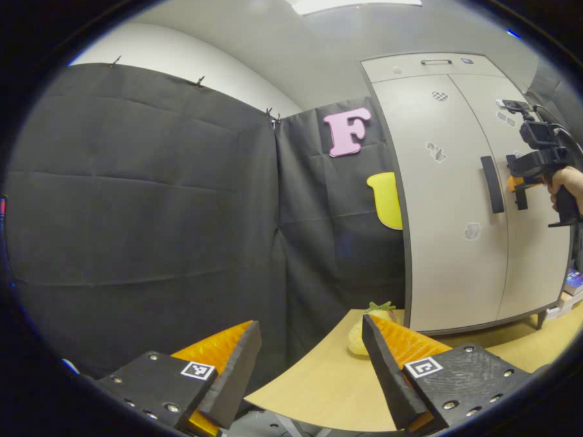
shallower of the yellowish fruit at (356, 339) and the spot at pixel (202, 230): yellowish fruit at (356, 339)
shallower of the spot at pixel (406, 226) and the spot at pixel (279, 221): spot at pixel (406, 226)
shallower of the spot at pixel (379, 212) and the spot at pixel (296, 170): spot at pixel (379, 212)
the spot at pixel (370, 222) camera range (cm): 102.0
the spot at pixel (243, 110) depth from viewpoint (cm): 111.7
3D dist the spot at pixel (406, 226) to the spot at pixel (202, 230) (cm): 74.5
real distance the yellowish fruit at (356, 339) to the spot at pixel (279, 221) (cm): 86.2
